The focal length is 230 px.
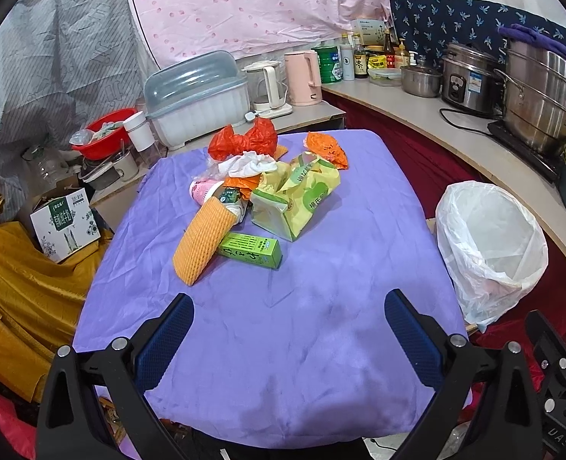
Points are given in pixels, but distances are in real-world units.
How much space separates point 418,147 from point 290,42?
763mm

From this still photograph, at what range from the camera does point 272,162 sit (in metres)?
0.394

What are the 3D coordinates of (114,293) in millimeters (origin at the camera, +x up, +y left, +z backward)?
(-124, 326, -355)

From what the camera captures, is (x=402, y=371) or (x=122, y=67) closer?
(x=402, y=371)

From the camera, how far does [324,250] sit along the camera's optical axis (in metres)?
0.361

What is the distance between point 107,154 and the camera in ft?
2.116

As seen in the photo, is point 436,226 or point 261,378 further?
point 436,226

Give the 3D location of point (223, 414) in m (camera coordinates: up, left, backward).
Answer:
(-0.226, 0.074, -0.214)

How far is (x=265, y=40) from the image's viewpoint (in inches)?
31.11

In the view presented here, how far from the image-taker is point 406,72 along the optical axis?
2.274 feet

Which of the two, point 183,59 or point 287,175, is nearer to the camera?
point 287,175

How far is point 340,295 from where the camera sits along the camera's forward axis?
0.306 meters

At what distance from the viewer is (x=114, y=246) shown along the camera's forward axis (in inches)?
17.46

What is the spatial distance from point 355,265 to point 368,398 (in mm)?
193

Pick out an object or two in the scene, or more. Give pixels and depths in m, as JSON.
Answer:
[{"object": "purple-covered tabletop", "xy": [325, 281], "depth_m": 0.323}, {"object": "green box", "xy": [251, 249], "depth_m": 0.331}, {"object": "orange foam sleeve", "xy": [201, 239], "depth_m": 0.329}, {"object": "red plastic bag", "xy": [245, 138], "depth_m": 0.494}, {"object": "yellow-green tissue pack", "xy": [298, 201], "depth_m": 0.368}]

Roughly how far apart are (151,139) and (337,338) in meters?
0.802

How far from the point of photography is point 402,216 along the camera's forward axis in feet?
1.258

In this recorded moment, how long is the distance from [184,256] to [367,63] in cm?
120.8
